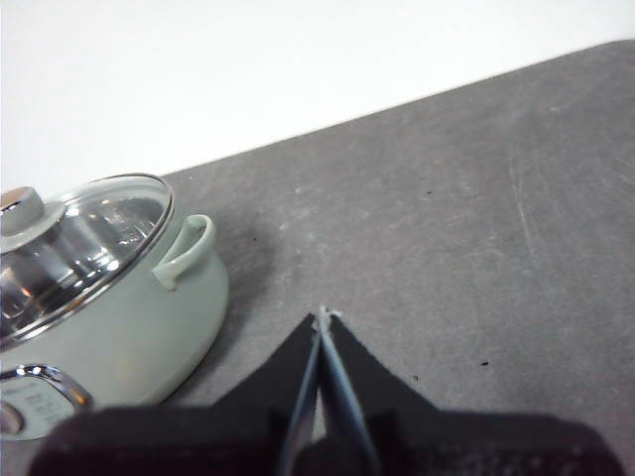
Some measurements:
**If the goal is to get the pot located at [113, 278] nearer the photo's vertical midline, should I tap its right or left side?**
Left

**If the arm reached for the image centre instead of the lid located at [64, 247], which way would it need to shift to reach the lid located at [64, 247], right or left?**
Left

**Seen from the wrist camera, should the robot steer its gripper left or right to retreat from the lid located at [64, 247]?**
Right

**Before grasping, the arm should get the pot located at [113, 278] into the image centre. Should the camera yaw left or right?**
Left

